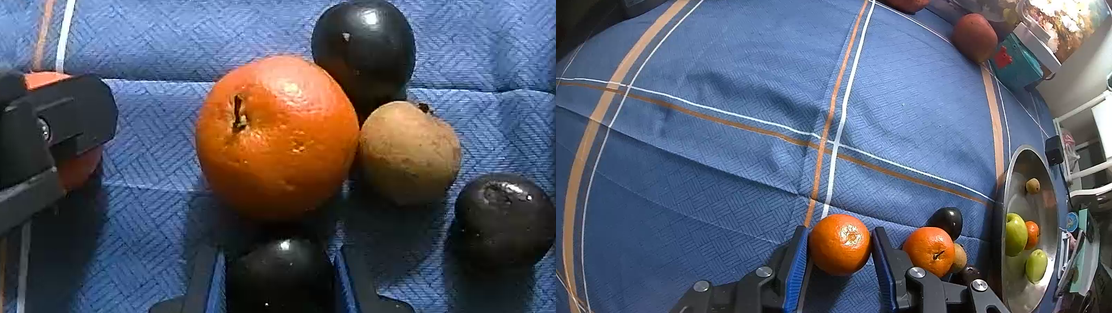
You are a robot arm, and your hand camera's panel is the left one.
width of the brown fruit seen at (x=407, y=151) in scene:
0.026 metres
